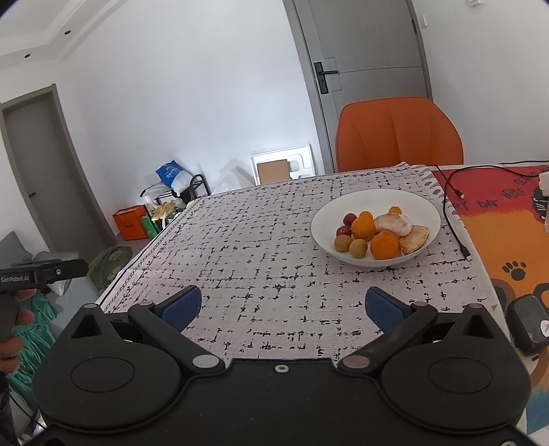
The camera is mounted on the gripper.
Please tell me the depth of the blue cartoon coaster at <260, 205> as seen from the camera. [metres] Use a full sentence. The camera can't see the blue cartoon coaster from here.
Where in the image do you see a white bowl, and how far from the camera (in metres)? <422, 206>, 0.380 m
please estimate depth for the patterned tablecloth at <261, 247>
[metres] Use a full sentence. The distance from the camera to the patterned tablecloth at <261, 247> comes out to 0.456 m.
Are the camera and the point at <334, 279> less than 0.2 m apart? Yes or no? no
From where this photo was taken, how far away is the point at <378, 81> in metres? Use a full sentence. Looking through the camera, the point at <378, 81> is about 1.462 m away.
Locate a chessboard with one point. I can't find the chessboard in this picture.
